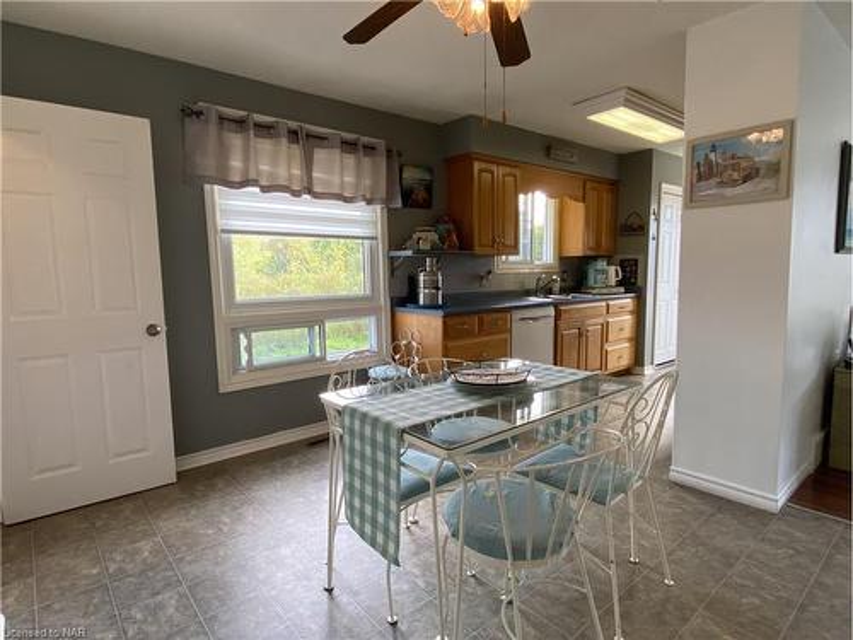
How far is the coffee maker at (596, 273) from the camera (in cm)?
526.2
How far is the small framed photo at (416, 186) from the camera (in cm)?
384.6
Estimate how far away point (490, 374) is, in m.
1.886
